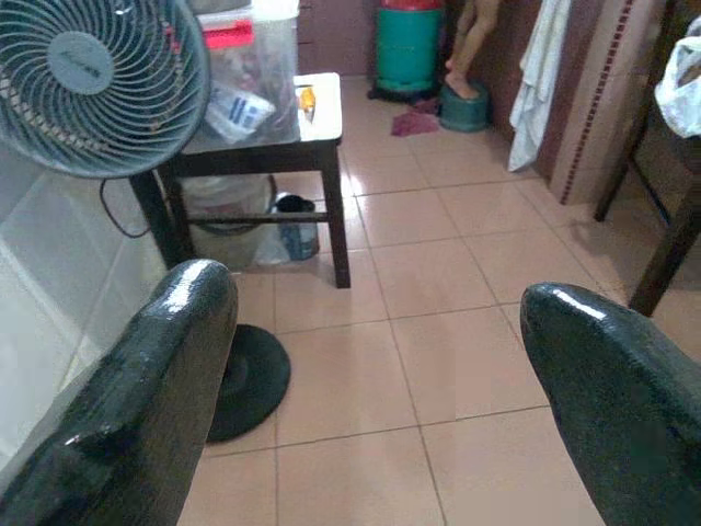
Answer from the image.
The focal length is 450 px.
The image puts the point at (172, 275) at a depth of 8.8 cm.
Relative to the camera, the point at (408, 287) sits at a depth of 113.2 cm.
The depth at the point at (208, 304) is 8.2 cm.
